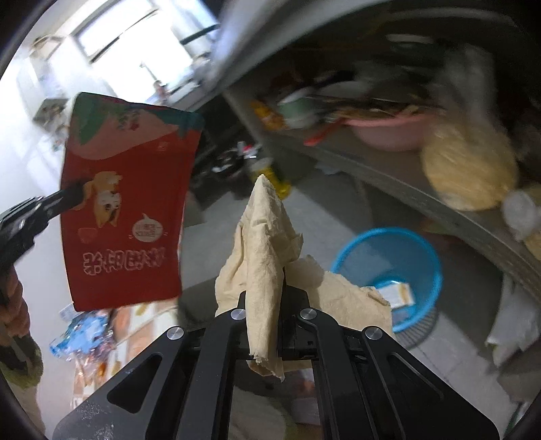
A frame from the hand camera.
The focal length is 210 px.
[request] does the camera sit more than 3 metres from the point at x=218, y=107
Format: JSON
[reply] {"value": false}
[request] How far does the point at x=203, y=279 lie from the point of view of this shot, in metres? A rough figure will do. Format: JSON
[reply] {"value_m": 1.0}
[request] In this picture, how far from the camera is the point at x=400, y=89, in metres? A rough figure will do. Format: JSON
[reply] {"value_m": 0.4}
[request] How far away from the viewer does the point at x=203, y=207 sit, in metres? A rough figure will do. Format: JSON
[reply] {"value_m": 1.7}
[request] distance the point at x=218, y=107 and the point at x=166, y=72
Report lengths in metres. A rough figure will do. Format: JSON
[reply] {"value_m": 0.7}
